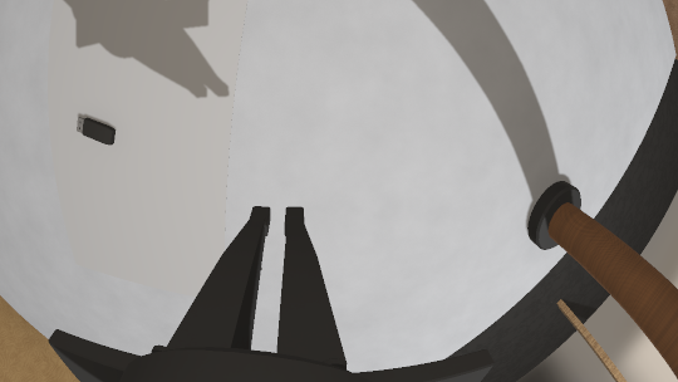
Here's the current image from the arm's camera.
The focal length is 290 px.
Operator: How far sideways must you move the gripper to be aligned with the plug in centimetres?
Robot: 17.5 cm left
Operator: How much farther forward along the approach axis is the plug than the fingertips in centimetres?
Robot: 8.5 cm
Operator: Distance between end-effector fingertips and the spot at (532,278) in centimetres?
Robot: 41.4 cm
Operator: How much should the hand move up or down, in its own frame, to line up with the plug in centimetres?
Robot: 3.2 cm up
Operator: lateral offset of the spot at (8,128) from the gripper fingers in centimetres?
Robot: 33.7 cm left
